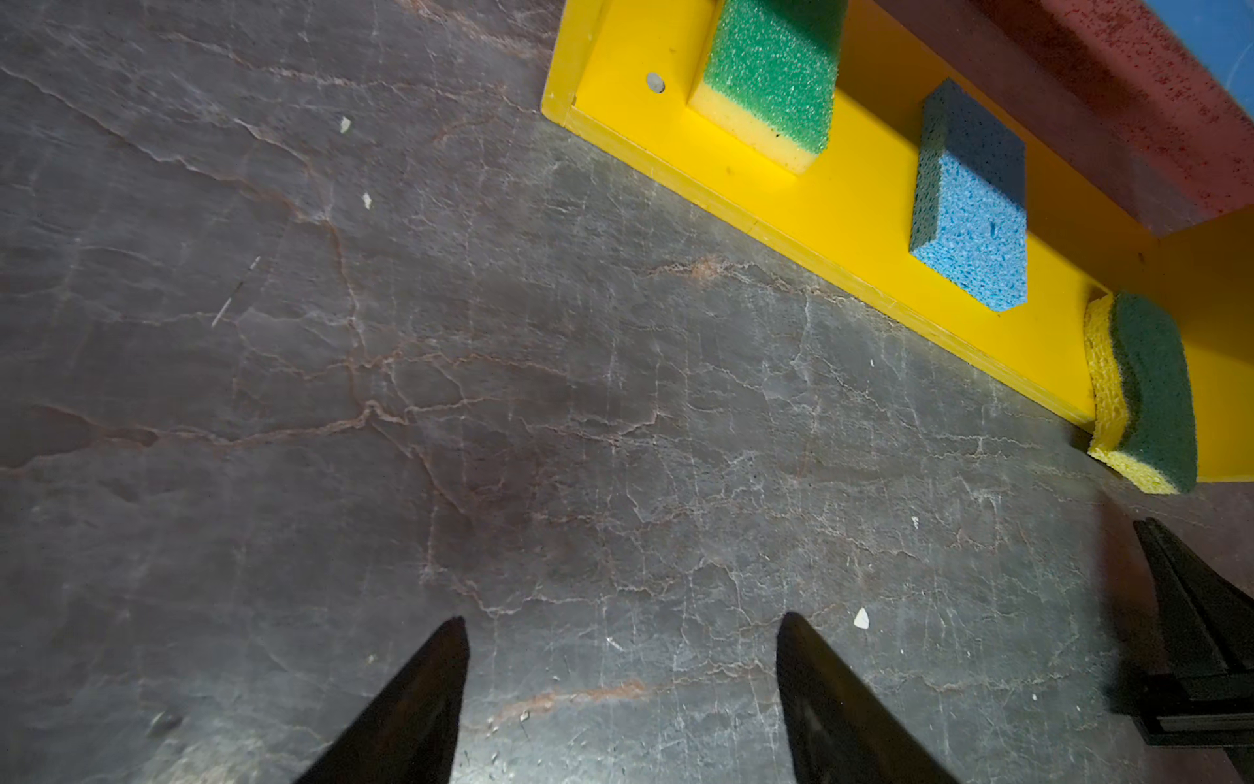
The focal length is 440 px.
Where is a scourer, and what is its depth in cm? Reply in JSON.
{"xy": [1147, 431], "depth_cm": 26.6}
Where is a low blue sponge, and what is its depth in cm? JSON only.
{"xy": [968, 232], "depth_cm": 25.0}
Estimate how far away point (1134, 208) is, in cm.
40.6
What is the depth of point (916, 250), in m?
0.249
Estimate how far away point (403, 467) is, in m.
0.149
